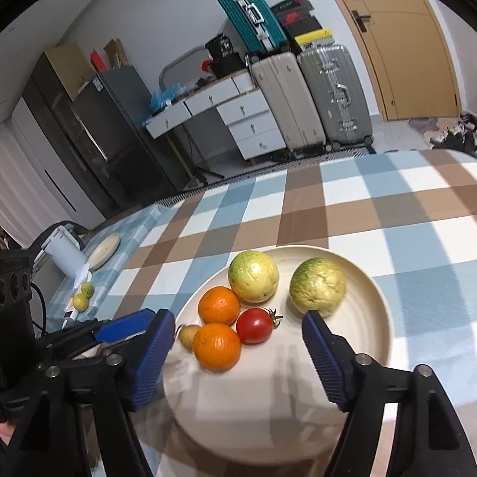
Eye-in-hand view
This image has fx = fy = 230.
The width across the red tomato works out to 3.3cm.
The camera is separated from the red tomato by 18.0cm.
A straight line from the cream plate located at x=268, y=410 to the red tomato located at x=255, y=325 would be 7.2cm long.
